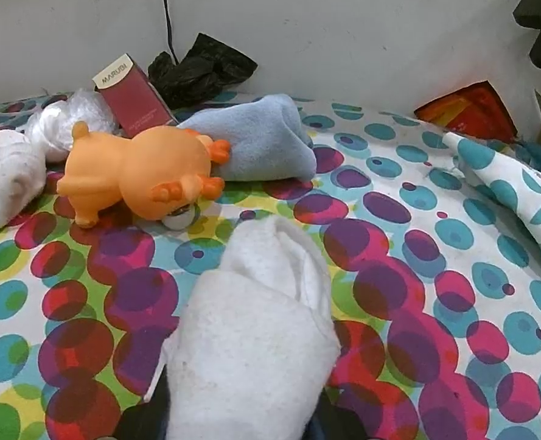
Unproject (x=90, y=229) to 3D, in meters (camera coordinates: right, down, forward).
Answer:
(-0.097, 0.003, 0.186)

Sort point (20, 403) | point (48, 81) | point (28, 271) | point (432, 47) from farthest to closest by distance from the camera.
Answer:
point (48, 81) > point (432, 47) > point (28, 271) > point (20, 403)

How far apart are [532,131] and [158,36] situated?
372 millimetres

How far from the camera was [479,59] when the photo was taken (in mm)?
280

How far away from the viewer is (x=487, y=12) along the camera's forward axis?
0.818 ft

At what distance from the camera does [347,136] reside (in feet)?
0.890

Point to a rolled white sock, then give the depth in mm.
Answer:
(250, 362), 82 mm

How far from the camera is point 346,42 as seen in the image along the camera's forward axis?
0.295 m

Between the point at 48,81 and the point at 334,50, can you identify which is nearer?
the point at 334,50

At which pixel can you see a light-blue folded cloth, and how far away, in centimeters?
(256, 143), 19.3 centimeters

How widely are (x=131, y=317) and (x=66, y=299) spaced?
0.036 metres

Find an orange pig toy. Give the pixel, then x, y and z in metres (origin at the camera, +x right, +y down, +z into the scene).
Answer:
[134,173], at (-0.058, -0.021, 0.154)

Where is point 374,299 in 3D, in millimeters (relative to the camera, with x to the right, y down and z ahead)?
(47, 34, 160)

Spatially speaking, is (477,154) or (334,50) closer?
(477,154)

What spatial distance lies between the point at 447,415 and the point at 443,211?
127 mm

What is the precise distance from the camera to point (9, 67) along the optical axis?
323 millimetres

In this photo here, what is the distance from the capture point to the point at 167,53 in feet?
0.998

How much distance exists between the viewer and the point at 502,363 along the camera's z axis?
13.5 centimetres

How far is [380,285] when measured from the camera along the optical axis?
16.6 cm

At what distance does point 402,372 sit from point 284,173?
0.403 ft

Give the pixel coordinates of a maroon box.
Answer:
(131, 97)
